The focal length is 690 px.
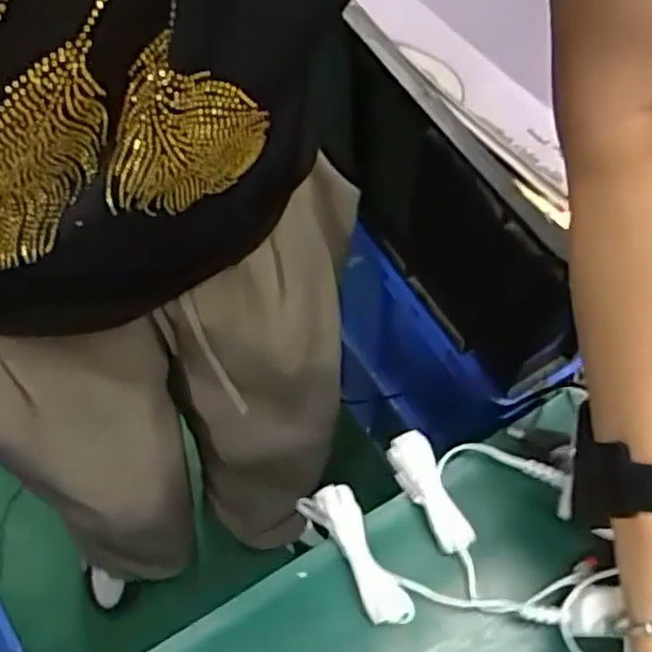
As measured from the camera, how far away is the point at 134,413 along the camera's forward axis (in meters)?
0.627

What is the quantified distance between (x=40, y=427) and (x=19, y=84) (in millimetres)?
419

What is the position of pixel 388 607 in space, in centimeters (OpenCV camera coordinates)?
(3.5, 15.7, 36.4)

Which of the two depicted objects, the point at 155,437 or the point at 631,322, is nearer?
the point at 631,322

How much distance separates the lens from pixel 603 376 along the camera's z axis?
307 mm

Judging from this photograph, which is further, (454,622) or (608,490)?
(608,490)

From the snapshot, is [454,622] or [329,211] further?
[329,211]

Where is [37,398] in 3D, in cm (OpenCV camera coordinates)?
(-22.2, 5.8, 54.3)

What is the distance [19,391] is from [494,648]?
0.396m

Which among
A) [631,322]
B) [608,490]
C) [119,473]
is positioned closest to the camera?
[631,322]

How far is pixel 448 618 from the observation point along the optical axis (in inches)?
14.59

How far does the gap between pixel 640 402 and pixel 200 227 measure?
32.9 cm

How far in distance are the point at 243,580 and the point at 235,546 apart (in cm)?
5.9

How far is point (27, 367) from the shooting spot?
1.698ft

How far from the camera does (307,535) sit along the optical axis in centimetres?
108.4

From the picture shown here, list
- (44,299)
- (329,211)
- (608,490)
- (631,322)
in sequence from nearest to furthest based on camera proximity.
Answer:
(631,322) < (608,490) < (44,299) < (329,211)

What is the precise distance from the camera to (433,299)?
675 mm

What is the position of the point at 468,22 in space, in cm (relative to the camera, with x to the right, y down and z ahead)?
(11.3, -23.4, 57.9)

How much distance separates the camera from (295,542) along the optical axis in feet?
3.545

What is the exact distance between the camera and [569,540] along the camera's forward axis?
0.385 meters

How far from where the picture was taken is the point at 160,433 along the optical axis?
0.699 m

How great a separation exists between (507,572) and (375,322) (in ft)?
1.620

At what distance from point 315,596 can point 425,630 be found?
0.217 feet
